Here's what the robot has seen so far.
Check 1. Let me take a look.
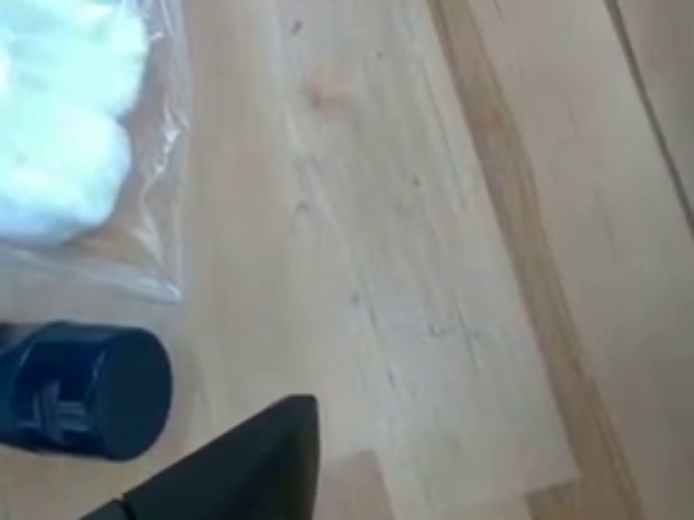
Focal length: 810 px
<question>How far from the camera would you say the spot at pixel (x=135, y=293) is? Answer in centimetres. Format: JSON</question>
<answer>{"value_cm": 21}</answer>
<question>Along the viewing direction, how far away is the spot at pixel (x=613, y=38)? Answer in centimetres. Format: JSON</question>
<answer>{"value_cm": 20}</answer>
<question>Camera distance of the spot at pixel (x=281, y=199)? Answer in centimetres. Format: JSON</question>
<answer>{"value_cm": 21}</answer>
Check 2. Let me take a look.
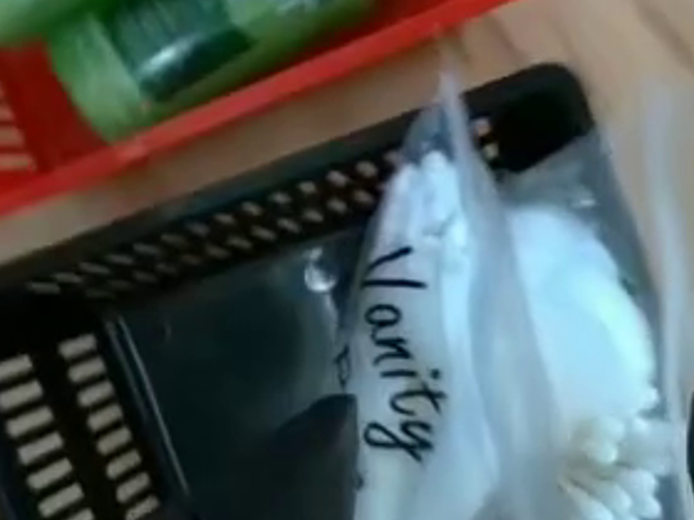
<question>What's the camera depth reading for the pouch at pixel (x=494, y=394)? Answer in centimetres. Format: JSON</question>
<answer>{"value_cm": 14}</answer>
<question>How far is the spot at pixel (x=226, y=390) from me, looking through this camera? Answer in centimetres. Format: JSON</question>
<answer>{"value_cm": 24}</answer>
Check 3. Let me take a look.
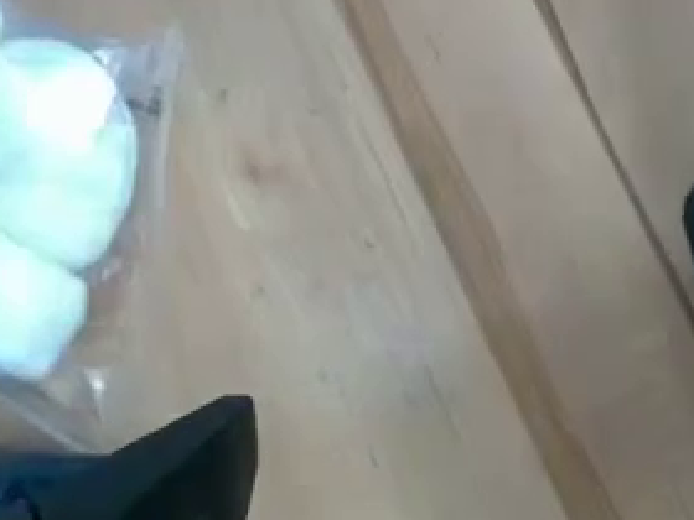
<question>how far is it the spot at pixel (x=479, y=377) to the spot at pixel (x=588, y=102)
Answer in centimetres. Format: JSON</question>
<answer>{"value_cm": 7}</answer>
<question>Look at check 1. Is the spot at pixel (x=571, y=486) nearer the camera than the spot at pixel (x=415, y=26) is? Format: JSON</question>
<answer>{"value": true}</answer>
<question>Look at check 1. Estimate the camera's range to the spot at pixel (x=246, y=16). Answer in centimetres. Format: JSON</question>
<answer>{"value_cm": 22}</answer>
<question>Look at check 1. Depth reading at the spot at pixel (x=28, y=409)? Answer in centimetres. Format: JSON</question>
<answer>{"value_cm": 17}</answer>
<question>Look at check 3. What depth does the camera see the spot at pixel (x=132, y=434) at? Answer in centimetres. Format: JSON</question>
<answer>{"value_cm": 20}</answer>
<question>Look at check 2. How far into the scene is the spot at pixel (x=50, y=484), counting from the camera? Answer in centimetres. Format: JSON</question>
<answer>{"value_cm": 20}</answer>
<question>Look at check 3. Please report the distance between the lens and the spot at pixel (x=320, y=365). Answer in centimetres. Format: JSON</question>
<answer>{"value_cm": 19}</answer>
